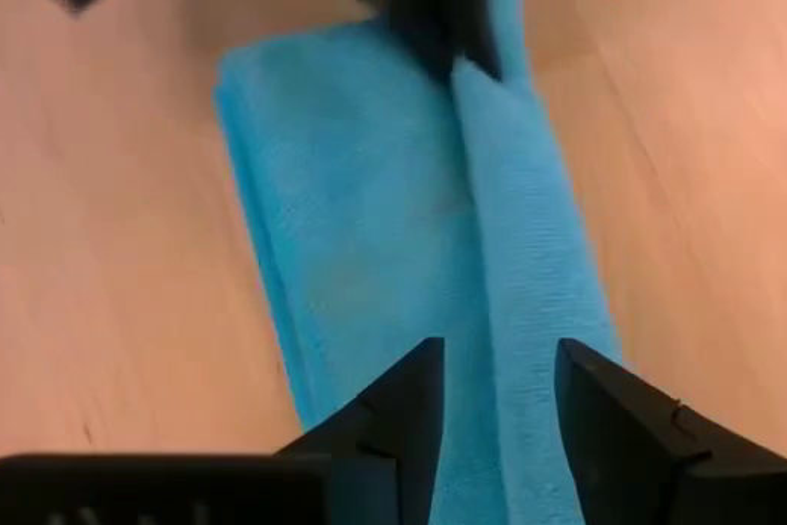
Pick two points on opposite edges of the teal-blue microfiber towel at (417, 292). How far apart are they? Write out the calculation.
Physical size ≈ 10.6 cm
Edges: (277, 330), (588, 248)
Size in the image = √((588 − 277)² + (330 − 248)²) = 322 px
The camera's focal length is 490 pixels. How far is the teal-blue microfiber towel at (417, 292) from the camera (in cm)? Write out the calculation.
Depth = focal length × physical size / size in the image = 490 × 10.6 / 322 = 16.1 cm
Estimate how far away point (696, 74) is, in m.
0.179
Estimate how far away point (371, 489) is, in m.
0.047
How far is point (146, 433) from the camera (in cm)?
15.6
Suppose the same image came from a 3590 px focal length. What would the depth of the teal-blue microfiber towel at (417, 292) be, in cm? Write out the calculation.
Depth = focal length × physical size / size in the image = 3590 × 10.6 / 322 = 118.2 cm
